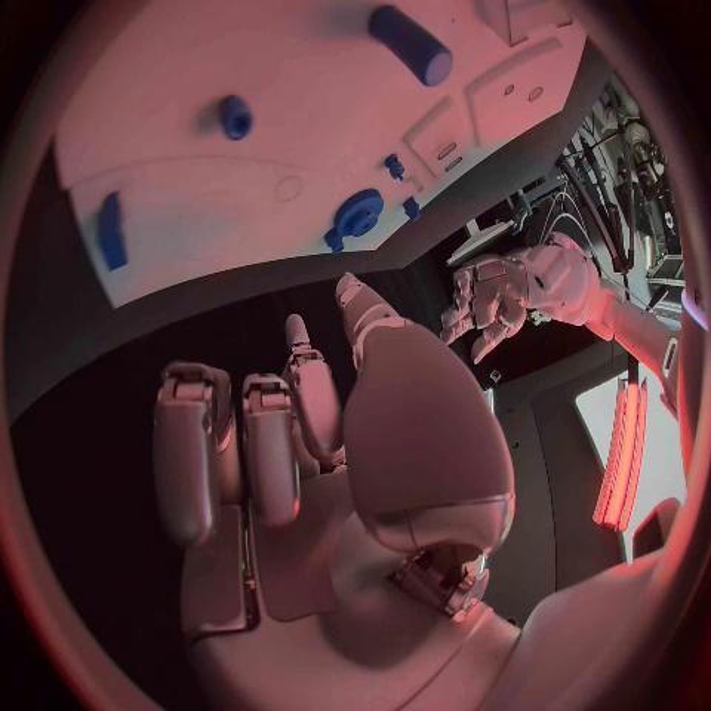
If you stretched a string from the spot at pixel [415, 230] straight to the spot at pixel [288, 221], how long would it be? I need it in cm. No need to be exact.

approx. 34 cm

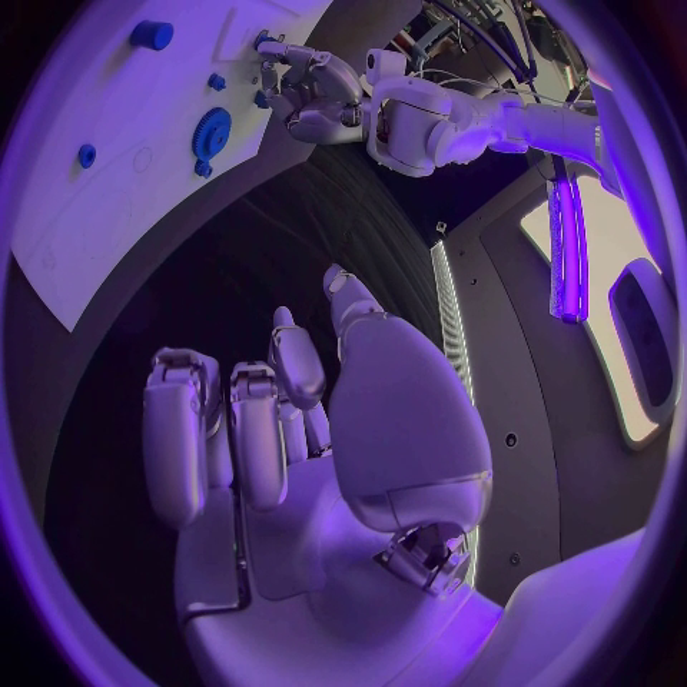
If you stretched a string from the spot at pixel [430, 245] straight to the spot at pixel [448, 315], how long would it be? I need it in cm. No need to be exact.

approx. 162 cm

